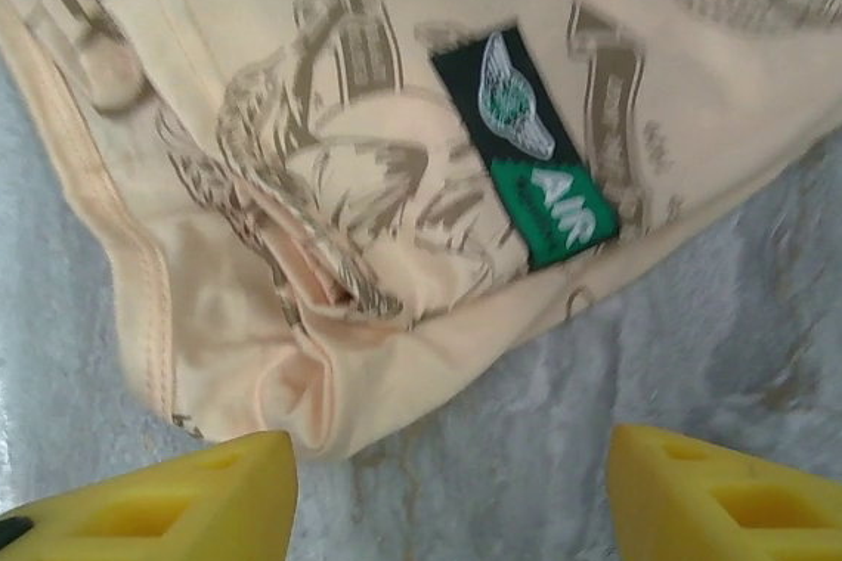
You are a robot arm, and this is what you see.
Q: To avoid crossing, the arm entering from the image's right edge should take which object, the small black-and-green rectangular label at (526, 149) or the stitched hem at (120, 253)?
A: the small black-and-green rectangular label
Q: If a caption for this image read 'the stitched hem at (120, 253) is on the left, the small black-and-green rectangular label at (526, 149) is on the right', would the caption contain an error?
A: no
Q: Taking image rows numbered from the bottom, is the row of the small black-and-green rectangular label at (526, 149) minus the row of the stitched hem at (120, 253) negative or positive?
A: positive
